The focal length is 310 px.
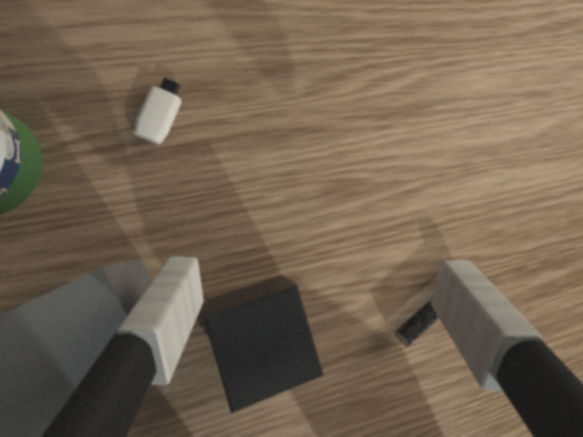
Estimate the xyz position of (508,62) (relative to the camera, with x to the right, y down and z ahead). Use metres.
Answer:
(0.139, -0.100, 0.198)

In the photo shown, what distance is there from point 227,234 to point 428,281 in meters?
0.12

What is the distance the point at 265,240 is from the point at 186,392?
0.266 feet

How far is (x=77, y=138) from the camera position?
144 millimetres

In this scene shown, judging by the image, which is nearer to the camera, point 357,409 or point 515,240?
point 357,409

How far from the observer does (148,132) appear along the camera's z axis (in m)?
0.14

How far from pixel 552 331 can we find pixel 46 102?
305mm

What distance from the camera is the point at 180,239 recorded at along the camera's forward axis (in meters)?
0.15

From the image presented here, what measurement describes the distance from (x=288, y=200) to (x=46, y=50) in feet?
0.44

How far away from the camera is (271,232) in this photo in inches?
6.30

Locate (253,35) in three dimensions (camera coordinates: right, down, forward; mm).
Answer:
(-20, -97, 165)

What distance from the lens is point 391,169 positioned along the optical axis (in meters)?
0.18

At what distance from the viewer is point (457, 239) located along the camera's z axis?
182 mm

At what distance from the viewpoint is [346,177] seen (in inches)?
6.70

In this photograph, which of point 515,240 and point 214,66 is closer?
point 214,66

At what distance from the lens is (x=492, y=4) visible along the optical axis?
19.8 cm
